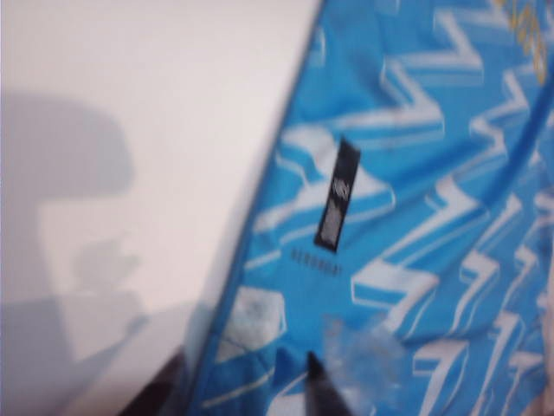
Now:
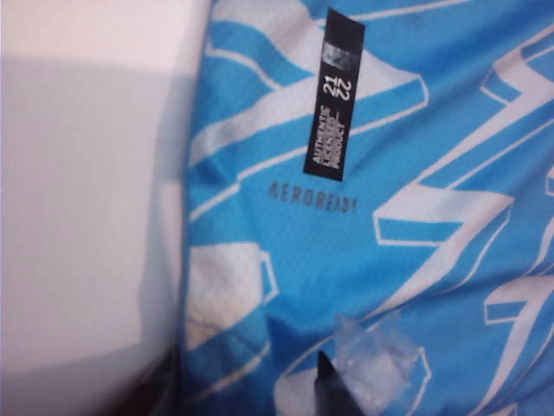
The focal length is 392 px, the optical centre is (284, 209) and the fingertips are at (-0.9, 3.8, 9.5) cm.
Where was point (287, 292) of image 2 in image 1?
[292, 330]
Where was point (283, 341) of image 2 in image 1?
[282, 369]
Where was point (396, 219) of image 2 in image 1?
[364, 285]
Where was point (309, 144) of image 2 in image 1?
[319, 225]
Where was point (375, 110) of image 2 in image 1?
[361, 207]
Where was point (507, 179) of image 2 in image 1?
[437, 264]
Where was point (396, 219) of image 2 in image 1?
[365, 285]
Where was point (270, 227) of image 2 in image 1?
[288, 280]
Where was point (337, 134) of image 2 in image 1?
[337, 221]
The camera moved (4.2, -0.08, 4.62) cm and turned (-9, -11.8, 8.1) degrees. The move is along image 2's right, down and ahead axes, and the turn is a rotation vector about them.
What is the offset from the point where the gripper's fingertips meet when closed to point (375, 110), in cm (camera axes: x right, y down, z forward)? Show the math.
Match in image 1: (361, 207)
Lens distortion: small
Without the rotation = (361, 207) rotated by (9, 11.8, -8.1) degrees = (446, 125)
Parallax in x = 446 - 375 = 71 px
Pixels from centre = 446 - 284 = 162 px
Depth = (focal length * move right - pixels from centre * move ahead) / parallax = (392 * 4.2 - 162 * 4.62) / 71 = (1646.4 - 748.44) / 71 = 897.96 / 71 = 12.6 cm
Right of the camera = (x - centre x) * depth / focal length = (375 - 284) * 12.6 / 392 = 2.9 cm
Down from the camera = (y - centre y) * depth / focal length = (110 - 209) * 12.6 / 392 = -3.2 cm
From the fingertips = (right, down, depth) - fingertips = (2.9, -3.2, 12.6) - (-0.9, 3.8, 9.5) = (3.8, -7.0, 3.1) cm
Between the fingers? no
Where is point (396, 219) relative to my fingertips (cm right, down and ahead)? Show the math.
Match in image 1: (365, 285)
Lens distortion: small
Without the rotation = (365, 285) rotated by (9, 11.8, -8.1) degrees = (458, 207)
Parallax in x = 458 - 396 = 62 px
Pixels from centre = 458 - 284 = 174 px
Depth = (focal length * move right - pixels from centre * move ahead) / parallax = (392 * 4.2 - 174 * 4.62) / 62 = (1646.4 - 803.88) / 62 = 842.52 / 62 = 13.6 cm
Right of the camera = (x - centre x) * depth / focal length = (396 - 284) * 13.6 / 392 = 3.9 cm
Down from the camera = (y - centre y) * depth / focal length = (219 - 209) * 13.6 / 392 = 0.3 cm
From the fingertips = (right, down, depth) - fingertips = (3.9, 0.3, 13.6) - (-0.9, 3.8, 9.5) = (4.8, -3.5, 4.1) cm
Between the fingers? no
